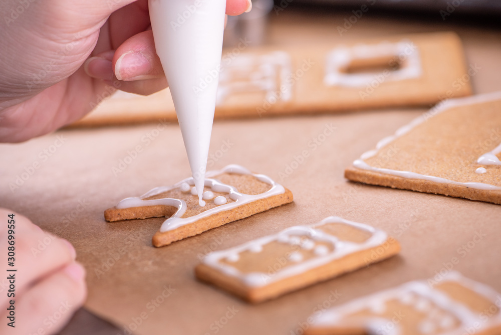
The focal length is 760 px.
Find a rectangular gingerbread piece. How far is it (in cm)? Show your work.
Pixel: (316, 80)
Opposite edges: (78, 122), (475, 68)
Span in pixels = √((475 - 78)² + (122 - 68)²) = 401 px
Physical span ≈ 15.0 cm
Depth = focal length × physical span / span in pixels = 760 × 15.0 / 401 = 28.4 cm
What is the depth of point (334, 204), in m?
0.20
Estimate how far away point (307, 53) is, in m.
0.30
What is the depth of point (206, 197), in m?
0.19
